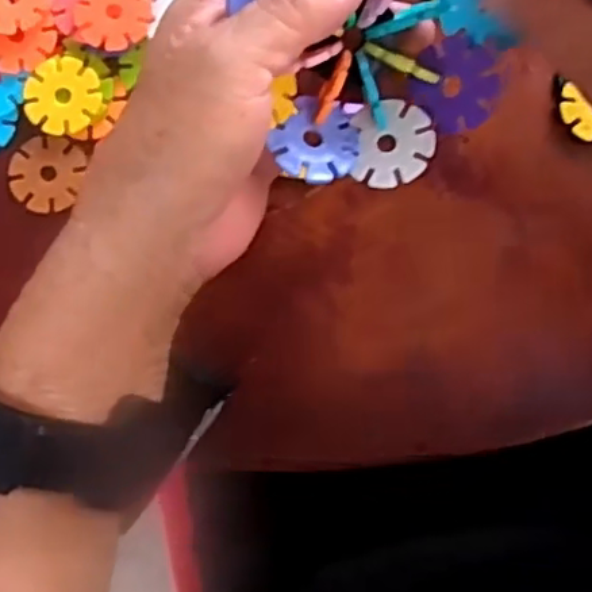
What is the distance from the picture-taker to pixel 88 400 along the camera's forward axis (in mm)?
241

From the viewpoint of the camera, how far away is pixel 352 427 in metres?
0.342

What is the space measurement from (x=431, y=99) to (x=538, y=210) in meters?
0.098

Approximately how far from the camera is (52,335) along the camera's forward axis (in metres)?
0.232

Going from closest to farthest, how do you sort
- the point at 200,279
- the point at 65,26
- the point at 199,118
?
the point at 199,118
the point at 200,279
the point at 65,26

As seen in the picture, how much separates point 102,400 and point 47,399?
1.6 cm

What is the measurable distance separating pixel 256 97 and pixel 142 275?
0.062m

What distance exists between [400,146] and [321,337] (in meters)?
0.101

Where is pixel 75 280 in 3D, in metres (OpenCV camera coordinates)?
(-0.064, -0.005, 0.229)

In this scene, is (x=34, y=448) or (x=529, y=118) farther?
(x=529, y=118)

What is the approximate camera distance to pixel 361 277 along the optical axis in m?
0.340

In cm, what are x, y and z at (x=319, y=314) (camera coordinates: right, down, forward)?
(1.0, 0.7, 34.1)

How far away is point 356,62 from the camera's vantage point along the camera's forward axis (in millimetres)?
265

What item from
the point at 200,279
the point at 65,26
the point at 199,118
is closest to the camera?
the point at 199,118

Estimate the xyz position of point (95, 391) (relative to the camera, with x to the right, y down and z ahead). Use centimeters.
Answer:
(-6.0, 2.8, 24.1)

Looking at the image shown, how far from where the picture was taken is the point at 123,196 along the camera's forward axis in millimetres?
223

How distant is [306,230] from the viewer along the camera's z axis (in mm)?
338

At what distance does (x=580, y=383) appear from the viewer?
0.345 m

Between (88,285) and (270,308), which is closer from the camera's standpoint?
(88,285)

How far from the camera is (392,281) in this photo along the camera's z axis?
1.115 ft

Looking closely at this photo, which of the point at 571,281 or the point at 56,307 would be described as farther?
the point at 571,281

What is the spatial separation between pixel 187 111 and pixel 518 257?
18.0 cm
